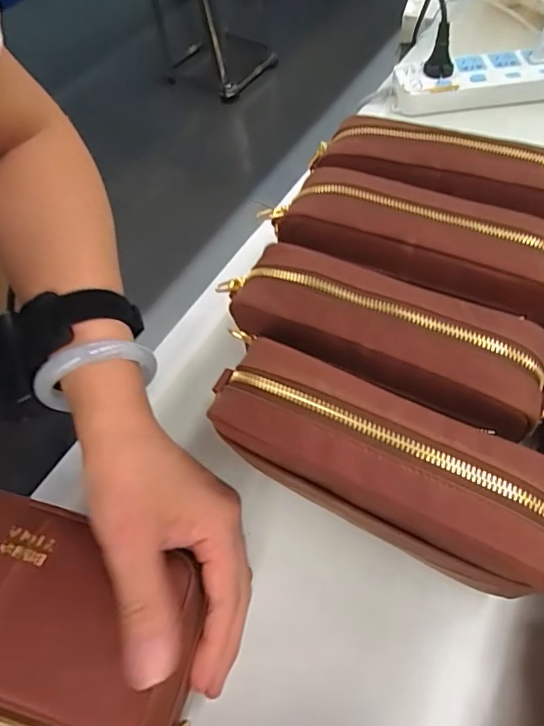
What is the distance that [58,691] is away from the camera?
254 mm

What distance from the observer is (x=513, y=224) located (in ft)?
0.884

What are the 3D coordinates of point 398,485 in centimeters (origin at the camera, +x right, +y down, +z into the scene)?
(5.9, 5.5, 21.5)

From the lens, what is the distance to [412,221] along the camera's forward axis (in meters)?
0.281

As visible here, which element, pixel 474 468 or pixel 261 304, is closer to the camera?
pixel 474 468

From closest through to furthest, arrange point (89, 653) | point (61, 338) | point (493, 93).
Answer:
1. point (89, 653)
2. point (61, 338)
3. point (493, 93)

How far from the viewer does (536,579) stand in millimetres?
202

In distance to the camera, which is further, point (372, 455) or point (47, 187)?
point (47, 187)

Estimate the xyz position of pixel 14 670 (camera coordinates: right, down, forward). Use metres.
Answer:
(-0.117, 0.143, 0.258)

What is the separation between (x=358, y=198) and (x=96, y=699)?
0.986 feet

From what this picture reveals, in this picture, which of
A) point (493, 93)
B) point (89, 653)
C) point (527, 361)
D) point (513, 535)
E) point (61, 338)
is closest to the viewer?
point (513, 535)

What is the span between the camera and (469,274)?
0.906 ft

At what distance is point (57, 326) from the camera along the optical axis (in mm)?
304

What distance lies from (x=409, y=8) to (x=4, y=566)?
1.275 meters

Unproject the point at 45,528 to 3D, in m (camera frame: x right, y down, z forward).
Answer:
(-0.121, 0.089, 0.292)

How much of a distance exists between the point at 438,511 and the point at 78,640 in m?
0.193

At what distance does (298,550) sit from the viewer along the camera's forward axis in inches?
12.63

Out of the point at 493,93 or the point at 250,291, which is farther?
the point at 493,93

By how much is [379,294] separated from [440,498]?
114mm

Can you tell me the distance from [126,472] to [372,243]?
193 mm

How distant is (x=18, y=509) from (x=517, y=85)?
0.615 m

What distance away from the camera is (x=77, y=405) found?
28.4 cm

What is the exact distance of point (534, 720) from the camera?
276mm
